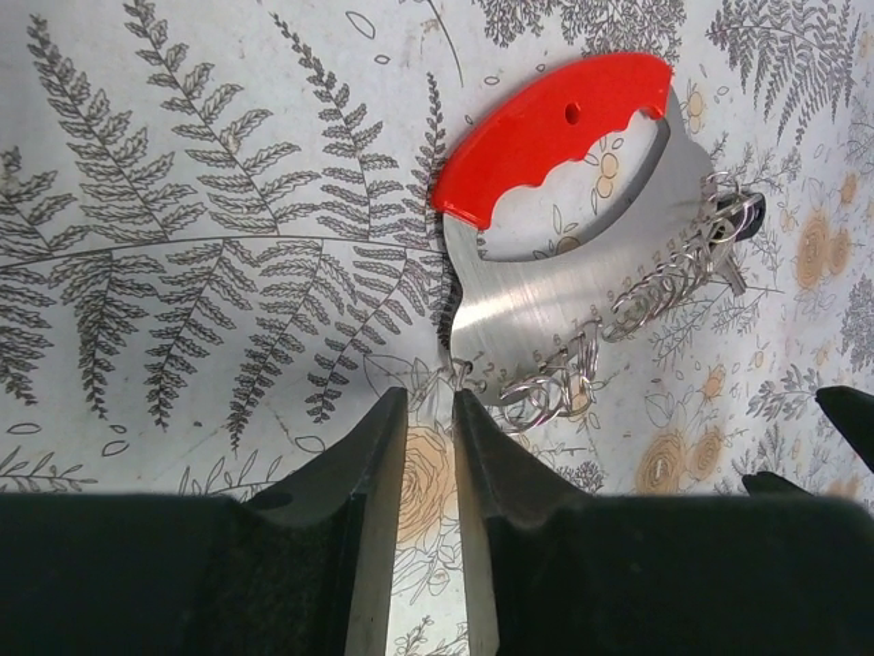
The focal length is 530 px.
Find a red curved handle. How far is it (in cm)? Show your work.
Location: (548, 126)
Edge pixels: (523, 91), (567, 160)
Size in pixels = √((567 - 523)² + (160 - 91)²) = 82 px
Real size ≈ 2.6 cm
Depth = focal length · real size / size in pixels = 530 · 2.6 / 82 = 16.8 cm
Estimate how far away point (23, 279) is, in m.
0.101
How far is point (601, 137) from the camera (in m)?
0.180
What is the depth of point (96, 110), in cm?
10.3
